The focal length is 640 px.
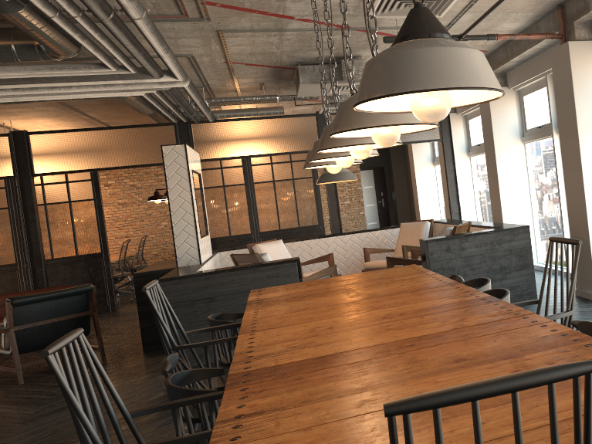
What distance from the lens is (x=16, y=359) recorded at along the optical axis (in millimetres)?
7182

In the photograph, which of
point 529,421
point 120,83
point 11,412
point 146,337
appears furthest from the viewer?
point 146,337

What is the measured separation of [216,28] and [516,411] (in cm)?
624

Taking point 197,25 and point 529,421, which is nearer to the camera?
point 529,421

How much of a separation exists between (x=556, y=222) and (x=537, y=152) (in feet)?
3.48

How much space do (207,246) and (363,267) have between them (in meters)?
1.97

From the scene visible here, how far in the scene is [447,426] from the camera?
59.0 inches

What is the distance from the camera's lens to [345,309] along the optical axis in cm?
340

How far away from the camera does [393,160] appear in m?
17.1

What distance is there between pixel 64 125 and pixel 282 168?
3.72 metres

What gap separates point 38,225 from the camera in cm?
1061

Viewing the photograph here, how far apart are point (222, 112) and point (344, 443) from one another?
10104 millimetres

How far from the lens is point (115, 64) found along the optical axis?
6.56 m

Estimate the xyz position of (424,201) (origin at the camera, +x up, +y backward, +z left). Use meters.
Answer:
(0.43, -14.35, -2.73)

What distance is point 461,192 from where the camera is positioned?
11.6m

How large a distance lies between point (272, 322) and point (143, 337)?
4.54 meters

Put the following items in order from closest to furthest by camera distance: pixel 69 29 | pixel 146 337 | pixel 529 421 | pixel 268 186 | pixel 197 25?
pixel 529 421 → pixel 69 29 → pixel 197 25 → pixel 146 337 → pixel 268 186

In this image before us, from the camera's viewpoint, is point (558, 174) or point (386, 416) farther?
point (558, 174)

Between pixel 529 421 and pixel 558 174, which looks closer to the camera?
pixel 529 421

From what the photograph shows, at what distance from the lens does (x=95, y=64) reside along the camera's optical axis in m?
6.66

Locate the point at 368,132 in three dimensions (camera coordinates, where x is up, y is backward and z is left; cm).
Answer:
(32, -236, -25)

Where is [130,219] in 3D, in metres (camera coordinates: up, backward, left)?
(0.07, -15.38, 3.18)

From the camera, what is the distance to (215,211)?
1172cm
